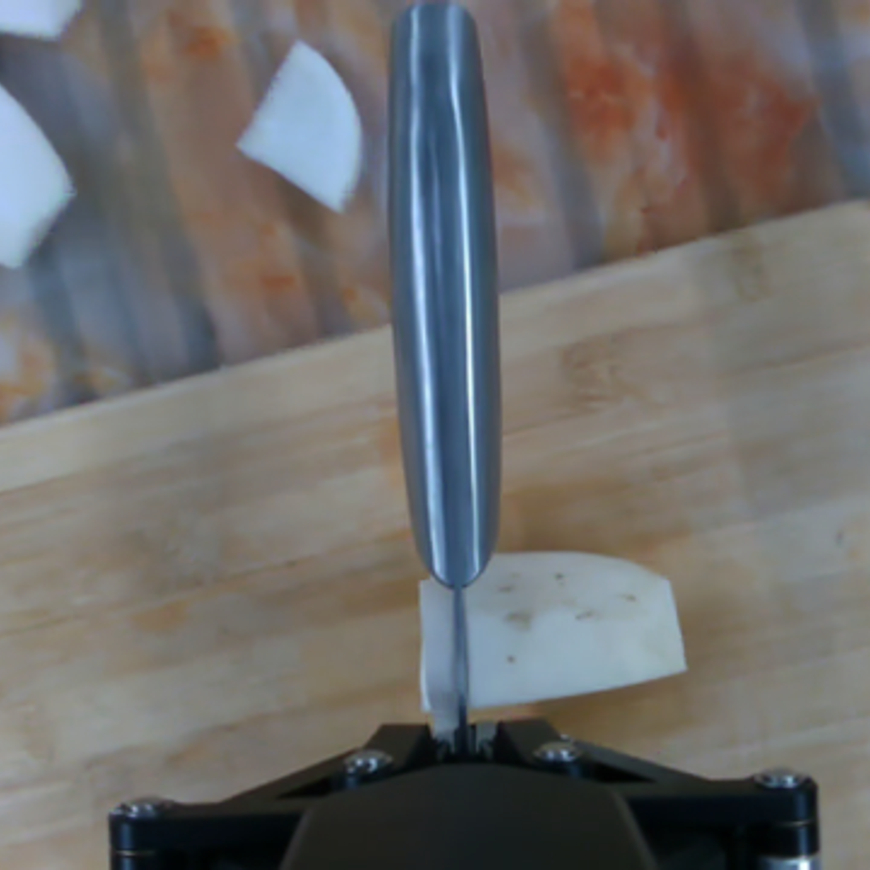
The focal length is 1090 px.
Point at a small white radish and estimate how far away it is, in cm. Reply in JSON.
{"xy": [300, 136], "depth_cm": 32.1}
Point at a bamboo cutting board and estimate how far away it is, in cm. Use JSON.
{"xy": [107, 581], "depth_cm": 31.5}
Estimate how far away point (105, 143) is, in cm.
32.7
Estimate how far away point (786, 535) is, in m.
0.31
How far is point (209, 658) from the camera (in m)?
0.32
